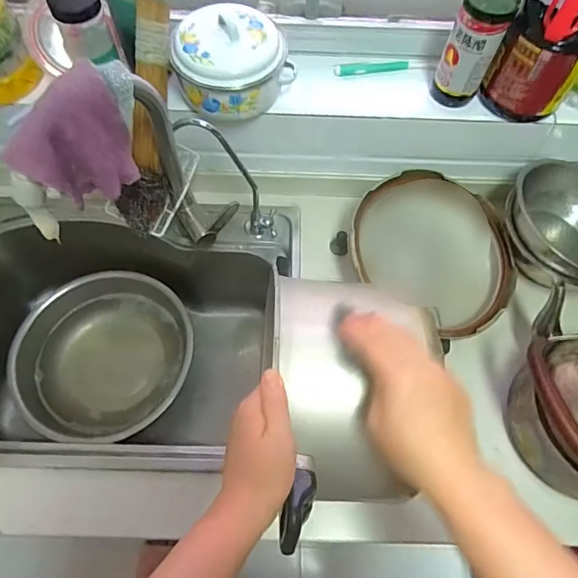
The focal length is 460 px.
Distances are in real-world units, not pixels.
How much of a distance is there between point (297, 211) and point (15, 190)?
0.448 metres

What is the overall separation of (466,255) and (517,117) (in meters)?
0.220

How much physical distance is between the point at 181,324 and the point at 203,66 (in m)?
0.462

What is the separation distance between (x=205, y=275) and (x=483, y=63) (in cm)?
65.4

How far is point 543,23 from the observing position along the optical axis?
1.875ft

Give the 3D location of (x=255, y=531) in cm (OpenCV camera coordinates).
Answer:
(-2.6, 18.5, 35.2)

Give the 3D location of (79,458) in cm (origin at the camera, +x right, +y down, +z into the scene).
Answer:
(-28.2, 22.9, 61.9)

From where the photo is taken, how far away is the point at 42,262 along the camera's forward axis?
86.0 cm

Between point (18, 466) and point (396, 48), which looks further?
point (396, 48)

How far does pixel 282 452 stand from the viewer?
0.370 m

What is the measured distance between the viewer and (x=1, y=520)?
23.18 inches

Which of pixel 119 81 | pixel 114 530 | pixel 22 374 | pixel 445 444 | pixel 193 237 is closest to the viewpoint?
pixel 445 444

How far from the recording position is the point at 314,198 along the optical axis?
83.8 cm

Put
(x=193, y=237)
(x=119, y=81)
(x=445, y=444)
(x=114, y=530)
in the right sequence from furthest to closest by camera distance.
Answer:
(x=193, y=237)
(x=114, y=530)
(x=119, y=81)
(x=445, y=444)

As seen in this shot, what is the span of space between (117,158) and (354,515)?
1.770 feet

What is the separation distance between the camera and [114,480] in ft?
2.052

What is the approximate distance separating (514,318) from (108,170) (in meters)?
0.633

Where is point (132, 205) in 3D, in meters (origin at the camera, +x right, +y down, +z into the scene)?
(-0.224, -0.120, 0.655)

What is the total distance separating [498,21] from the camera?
0.575 metres

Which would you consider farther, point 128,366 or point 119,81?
point 128,366

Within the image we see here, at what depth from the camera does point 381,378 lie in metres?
0.367

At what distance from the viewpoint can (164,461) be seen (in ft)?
2.163

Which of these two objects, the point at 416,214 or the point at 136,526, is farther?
the point at 416,214
